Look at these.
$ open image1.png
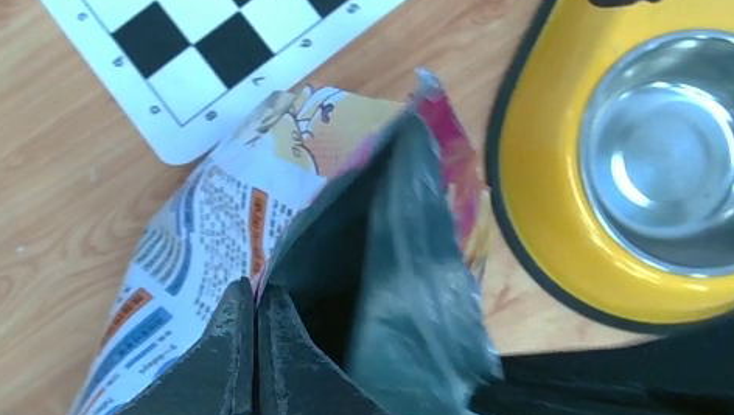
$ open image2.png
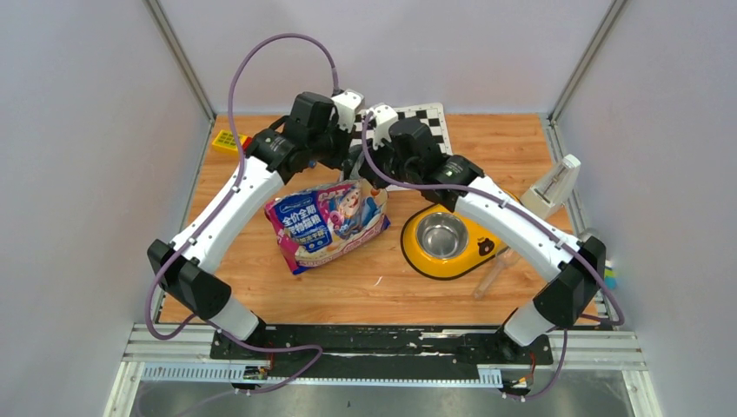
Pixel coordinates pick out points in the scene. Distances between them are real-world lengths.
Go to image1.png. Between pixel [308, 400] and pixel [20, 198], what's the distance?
37.1 cm
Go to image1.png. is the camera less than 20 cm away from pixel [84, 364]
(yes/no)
no
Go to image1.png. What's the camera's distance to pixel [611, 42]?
40.5 cm
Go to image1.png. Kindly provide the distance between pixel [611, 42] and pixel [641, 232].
11.3 cm
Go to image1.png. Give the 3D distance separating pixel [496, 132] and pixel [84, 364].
29.3 cm
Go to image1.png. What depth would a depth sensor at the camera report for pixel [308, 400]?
8.5 cm
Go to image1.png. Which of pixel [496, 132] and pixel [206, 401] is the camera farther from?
pixel [496, 132]
